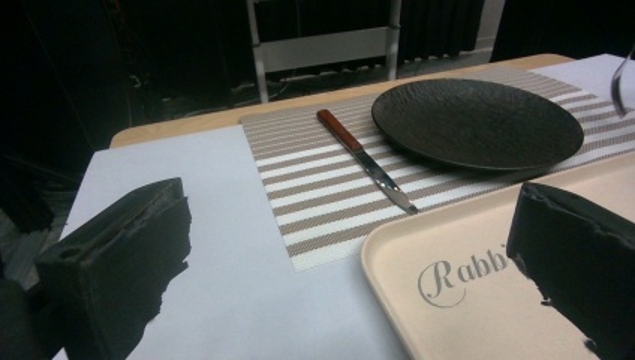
In terms of distance to the camera, which is greater: the spot at pixel <273, 281> or the spot at pixel <547, 113>?
The spot at pixel <547, 113>

Out of the spot at pixel <270, 183> and the spot at pixel <427, 39>, which one is the farther away?
The spot at pixel <427, 39>

Would the spot at pixel <450, 317> be farther from the viewpoint than the spot at pixel <297, 225>? (yes/no)
No

Estimate the distance from the camera to the spot at pixel <292, 63>. Report lengths in mm. A rough figure will do.
1743mm

Compute the norm of the vector from the spot at pixel <292, 63> to the spot at pixel <547, 113>. Report lengths in mm. A rough figure will do.
1542mm

